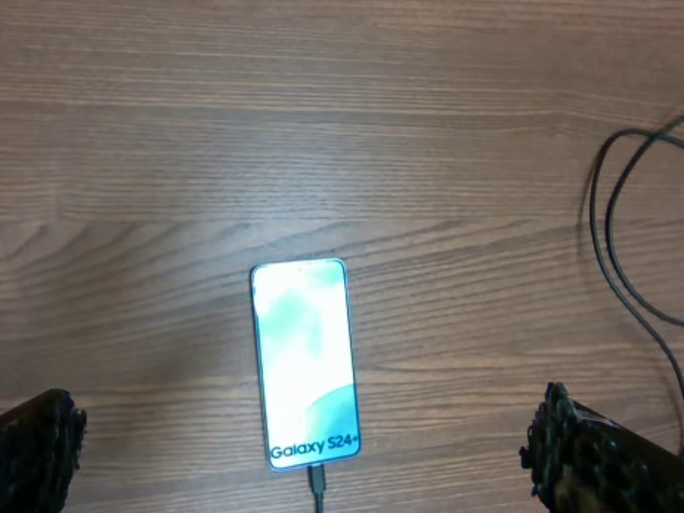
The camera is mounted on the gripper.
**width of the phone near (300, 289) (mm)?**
74mm

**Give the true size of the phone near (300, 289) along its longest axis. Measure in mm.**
156mm

